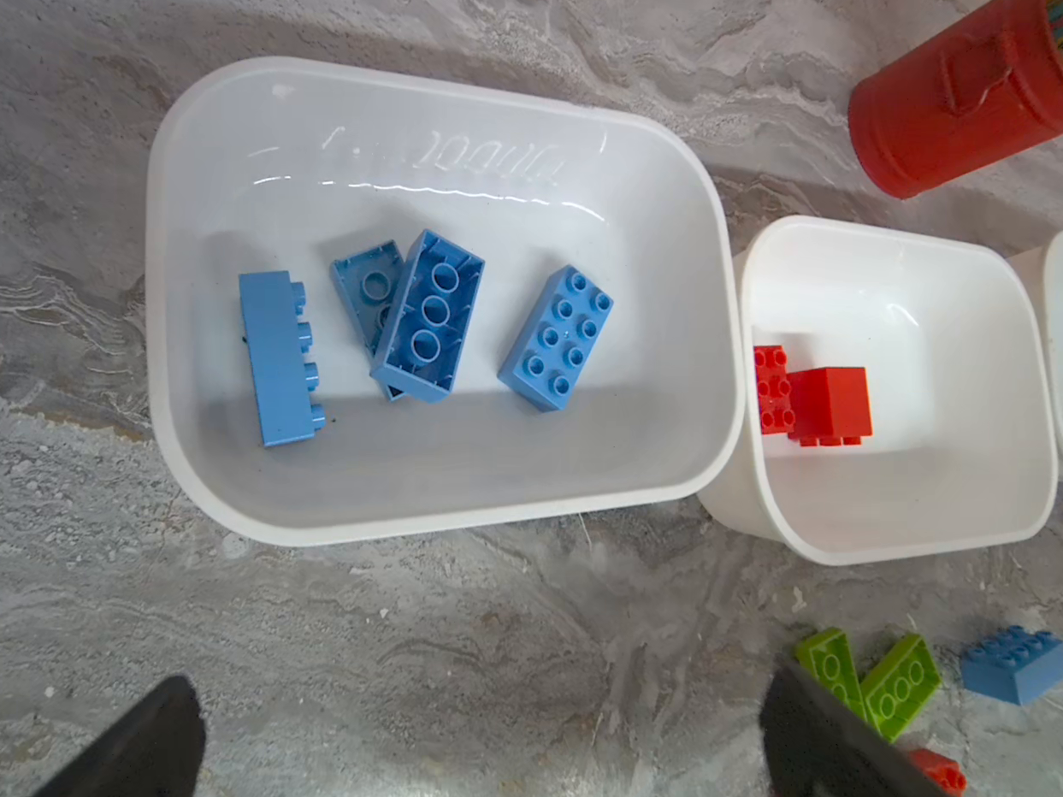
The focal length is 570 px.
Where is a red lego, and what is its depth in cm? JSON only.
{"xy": [824, 392], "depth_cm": 32.8}
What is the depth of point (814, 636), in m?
0.332
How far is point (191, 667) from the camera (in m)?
0.227
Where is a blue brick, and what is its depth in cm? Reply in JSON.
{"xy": [562, 327], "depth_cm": 28.2}
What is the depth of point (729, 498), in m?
0.286
